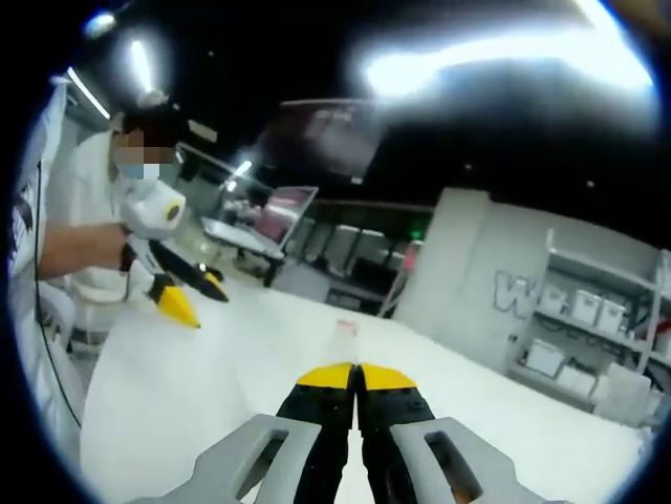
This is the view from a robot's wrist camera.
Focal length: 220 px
The depth of the point at (x=196, y=345) is 251 millimeters.
The point at (x=295, y=374) is at a depth of 325 millimeters.
The point at (x=316, y=116) lies at roughly 785 millimeters from the camera.
Judging by eye, the point at (x=320, y=113) is 779 millimeters from the camera.
From where the picture was taken, the point at (x=213, y=416) is about 150 millimeters away.
Relative to the camera, the point at (x=338, y=126) sits at a depth of 741 millimeters.
The scene depth at the point at (x=311, y=322) is 657 millimeters.
